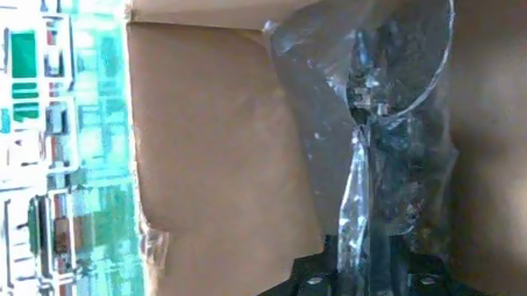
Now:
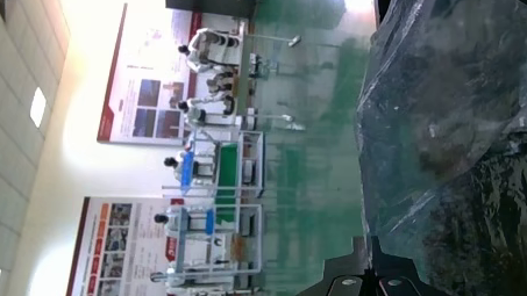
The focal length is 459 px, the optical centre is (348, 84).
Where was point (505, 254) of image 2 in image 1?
moved
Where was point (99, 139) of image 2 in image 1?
out of view
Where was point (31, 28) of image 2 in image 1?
out of view
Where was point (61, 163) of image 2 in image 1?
out of view
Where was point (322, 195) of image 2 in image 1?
hidden
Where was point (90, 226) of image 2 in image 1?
out of view
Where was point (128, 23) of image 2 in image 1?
out of view
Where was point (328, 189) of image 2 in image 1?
hidden
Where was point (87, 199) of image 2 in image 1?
out of view
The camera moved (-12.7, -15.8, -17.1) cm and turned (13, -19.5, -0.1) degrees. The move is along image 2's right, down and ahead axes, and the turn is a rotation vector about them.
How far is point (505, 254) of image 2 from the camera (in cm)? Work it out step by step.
In image 1: it moved, so can't triangulate
Depth by eye ~ 17.6 cm
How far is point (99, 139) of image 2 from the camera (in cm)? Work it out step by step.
In image 1: out of view, so can't triangulate
Depth by eye ~ 668.8 cm
